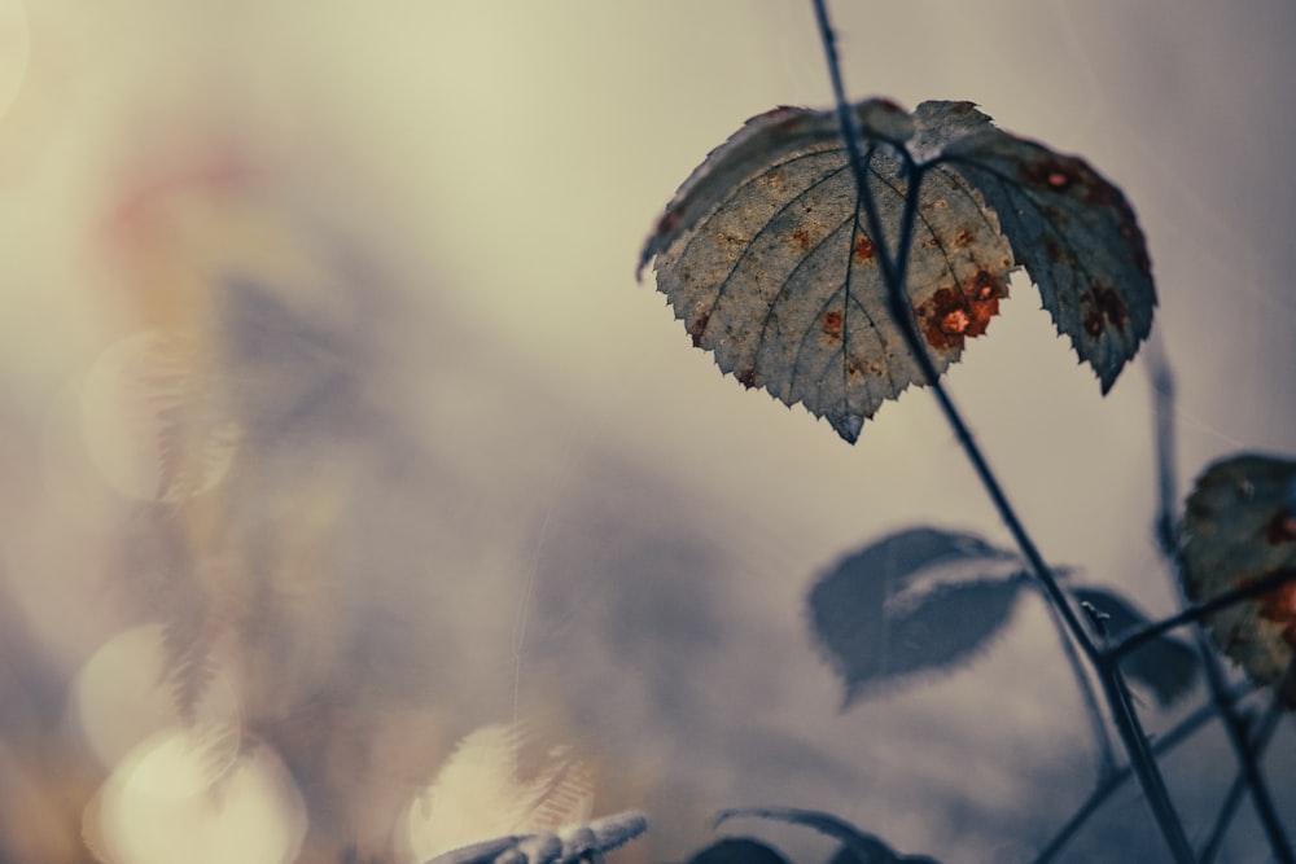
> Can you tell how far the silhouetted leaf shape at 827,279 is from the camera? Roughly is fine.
7 in
